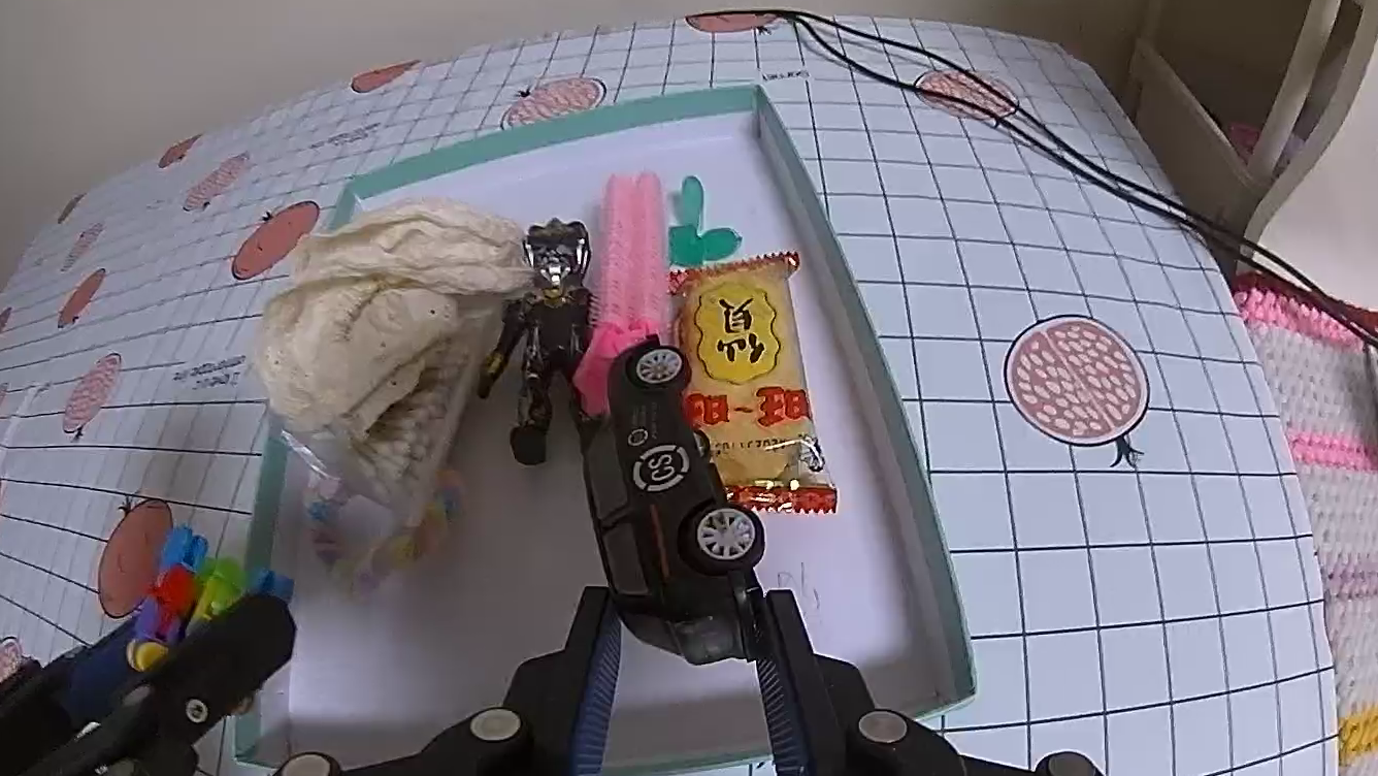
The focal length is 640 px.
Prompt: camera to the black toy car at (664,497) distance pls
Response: Around 11.3 centimeters

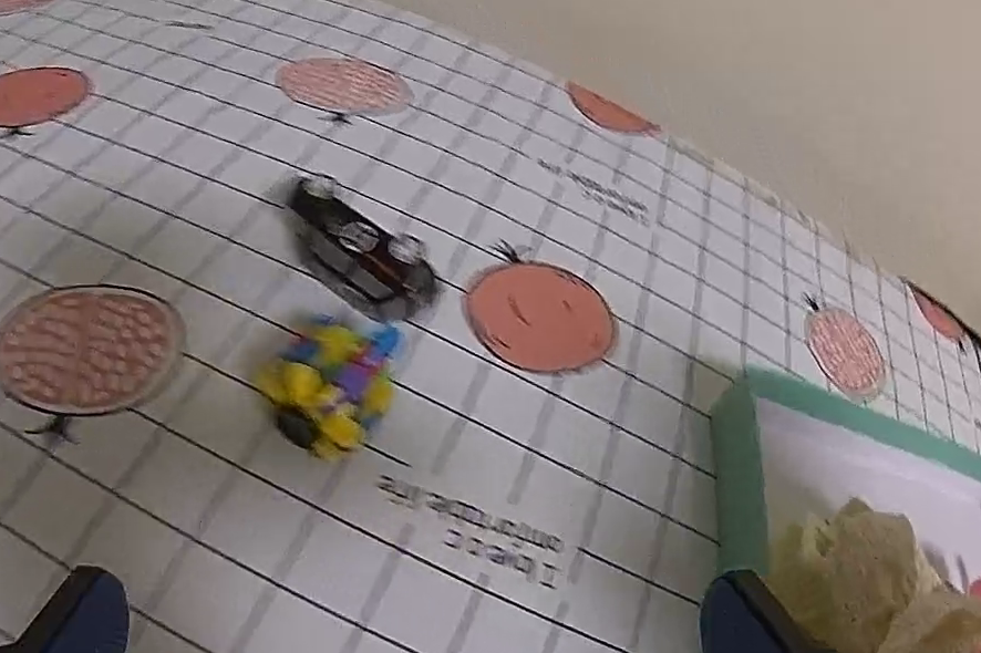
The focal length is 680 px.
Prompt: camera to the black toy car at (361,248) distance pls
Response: Around 24.8 centimeters

